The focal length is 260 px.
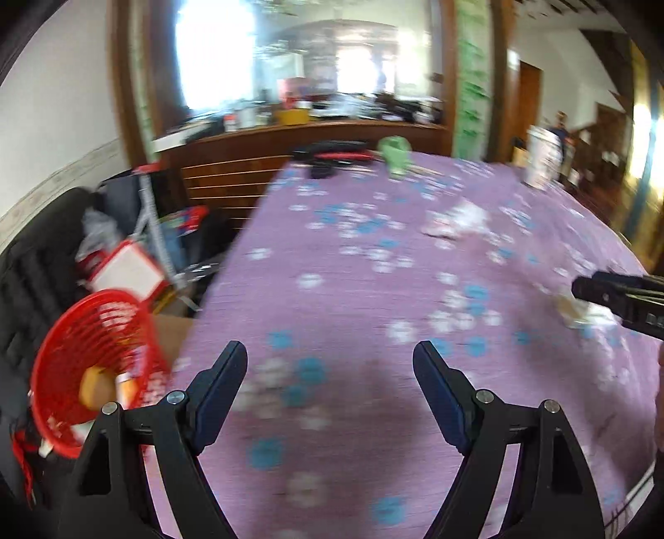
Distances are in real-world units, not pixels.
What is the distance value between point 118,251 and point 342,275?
0.820 m

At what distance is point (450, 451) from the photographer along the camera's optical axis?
13.7 centimetres

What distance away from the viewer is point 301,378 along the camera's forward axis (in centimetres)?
19.4

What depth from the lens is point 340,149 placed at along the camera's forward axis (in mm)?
568

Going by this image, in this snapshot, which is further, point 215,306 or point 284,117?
point 284,117

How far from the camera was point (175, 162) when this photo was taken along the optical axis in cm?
90.6

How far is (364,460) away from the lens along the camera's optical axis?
0.142 m

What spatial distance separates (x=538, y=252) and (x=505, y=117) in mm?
749

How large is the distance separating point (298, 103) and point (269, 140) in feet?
0.648

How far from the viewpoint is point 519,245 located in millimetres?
325

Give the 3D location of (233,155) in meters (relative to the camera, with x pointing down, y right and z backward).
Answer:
(-0.464, -0.372, -0.852)

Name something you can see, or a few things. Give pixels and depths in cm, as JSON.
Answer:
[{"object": "cardboard box", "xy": [172, 331], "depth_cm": 39.0}]

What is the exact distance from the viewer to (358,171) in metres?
0.559

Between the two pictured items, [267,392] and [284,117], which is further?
[284,117]

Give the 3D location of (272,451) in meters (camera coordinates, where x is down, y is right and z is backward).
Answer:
(0.125, -0.041, -0.147)

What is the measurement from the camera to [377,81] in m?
0.776

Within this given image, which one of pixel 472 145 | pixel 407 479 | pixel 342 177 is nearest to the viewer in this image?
pixel 407 479

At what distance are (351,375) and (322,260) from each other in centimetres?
15.3
